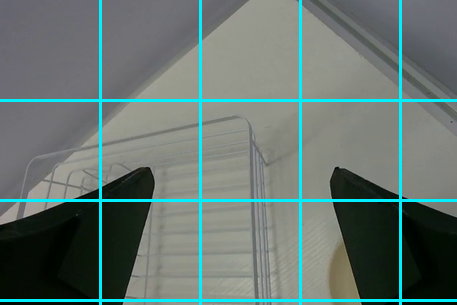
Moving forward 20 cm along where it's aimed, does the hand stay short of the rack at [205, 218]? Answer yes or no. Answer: no
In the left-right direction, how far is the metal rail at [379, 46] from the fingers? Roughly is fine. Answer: For the metal rail at [379, 46]: 21 cm to the right.
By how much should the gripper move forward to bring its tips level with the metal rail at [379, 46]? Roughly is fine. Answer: About 31 cm along the axis.
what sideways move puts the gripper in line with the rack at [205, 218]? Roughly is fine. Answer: From here, 5 cm to the left.
